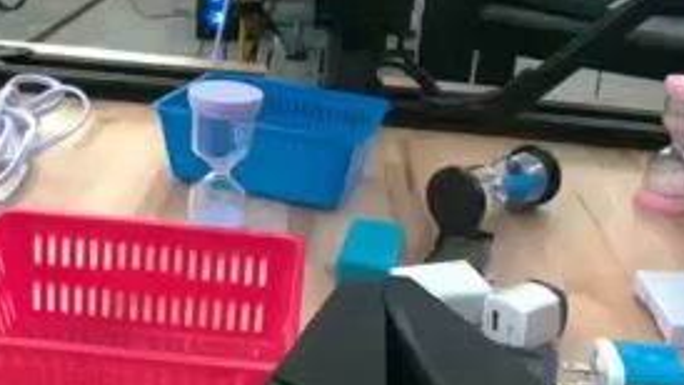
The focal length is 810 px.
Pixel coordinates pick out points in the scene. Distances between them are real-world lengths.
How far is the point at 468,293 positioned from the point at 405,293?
347mm

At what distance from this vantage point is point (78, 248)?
39.6 cm

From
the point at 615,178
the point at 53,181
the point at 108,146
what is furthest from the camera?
the point at 615,178

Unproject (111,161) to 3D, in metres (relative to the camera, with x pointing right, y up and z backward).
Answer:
(-0.176, 0.024, -0.609)

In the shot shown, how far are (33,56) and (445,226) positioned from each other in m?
0.489

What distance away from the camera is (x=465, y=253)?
1.683 ft

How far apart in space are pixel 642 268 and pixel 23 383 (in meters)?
0.396

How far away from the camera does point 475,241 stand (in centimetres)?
52.9

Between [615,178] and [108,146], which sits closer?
[108,146]

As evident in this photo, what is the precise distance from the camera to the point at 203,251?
39.7cm

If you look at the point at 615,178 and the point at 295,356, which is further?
the point at 615,178

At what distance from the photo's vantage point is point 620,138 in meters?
0.769

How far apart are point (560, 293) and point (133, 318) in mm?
222

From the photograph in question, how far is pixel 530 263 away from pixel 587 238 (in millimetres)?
68

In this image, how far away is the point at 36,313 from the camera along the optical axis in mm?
401

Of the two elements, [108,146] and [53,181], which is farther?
[108,146]

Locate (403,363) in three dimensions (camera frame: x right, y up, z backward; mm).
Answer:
(6, -18, -84)

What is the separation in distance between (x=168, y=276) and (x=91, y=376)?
0.326 feet

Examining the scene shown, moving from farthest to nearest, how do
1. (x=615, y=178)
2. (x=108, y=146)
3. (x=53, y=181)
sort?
(x=615, y=178), (x=108, y=146), (x=53, y=181)

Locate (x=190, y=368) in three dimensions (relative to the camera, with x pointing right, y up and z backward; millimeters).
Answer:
(-57, -66, -301)

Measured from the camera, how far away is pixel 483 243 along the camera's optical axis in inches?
20.68

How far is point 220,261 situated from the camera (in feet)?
1.311

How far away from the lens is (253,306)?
404mm
